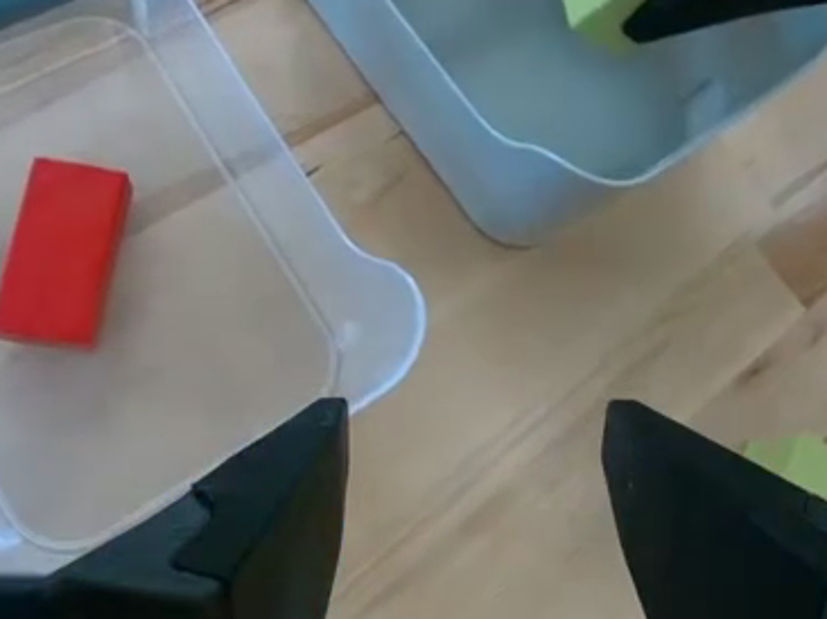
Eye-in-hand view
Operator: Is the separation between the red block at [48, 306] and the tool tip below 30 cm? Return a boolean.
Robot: True
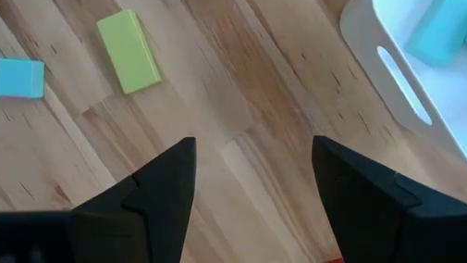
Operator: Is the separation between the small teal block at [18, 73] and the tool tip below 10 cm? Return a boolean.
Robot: False
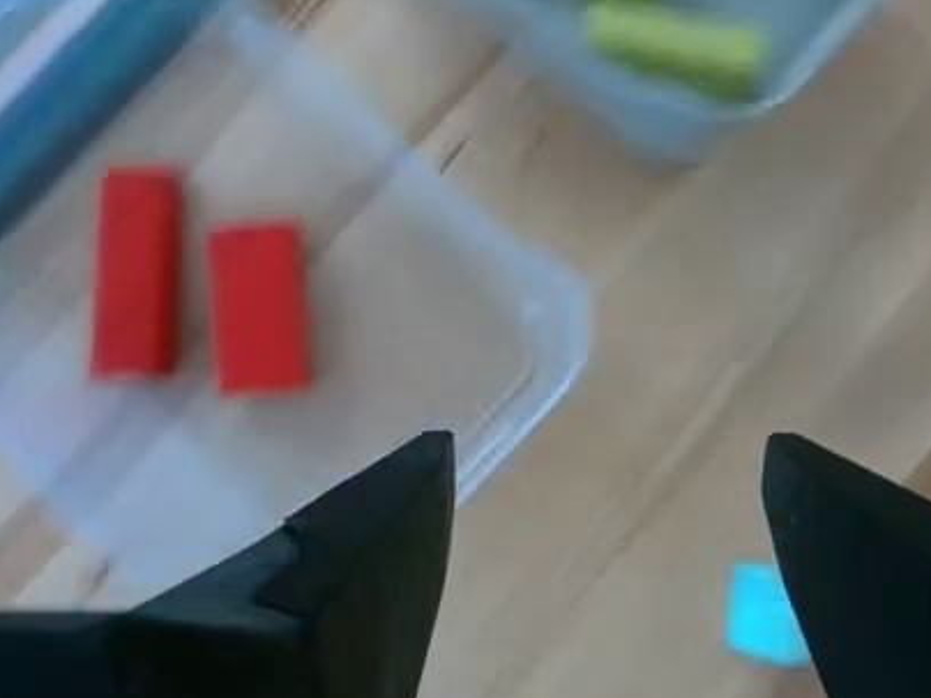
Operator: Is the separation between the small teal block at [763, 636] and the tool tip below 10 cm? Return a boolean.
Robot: False
